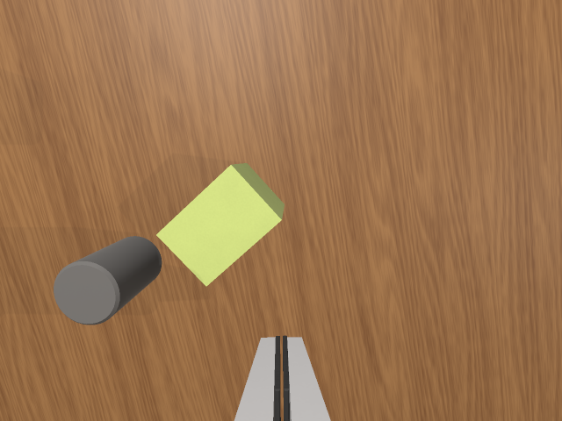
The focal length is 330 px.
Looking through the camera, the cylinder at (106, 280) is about 15 centimetres away.
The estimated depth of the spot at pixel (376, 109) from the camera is 18 centimetres.
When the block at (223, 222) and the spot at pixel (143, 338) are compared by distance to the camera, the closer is the block at (223, 222).
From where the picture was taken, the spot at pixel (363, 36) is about 18 centimetres away.
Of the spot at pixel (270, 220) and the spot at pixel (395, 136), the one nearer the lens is the spot at pixel (270, 220).
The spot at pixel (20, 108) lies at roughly 19 centimetres from the camera.
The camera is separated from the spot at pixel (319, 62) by 18 centimetres.
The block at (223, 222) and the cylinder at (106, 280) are 6 centimetres apart.
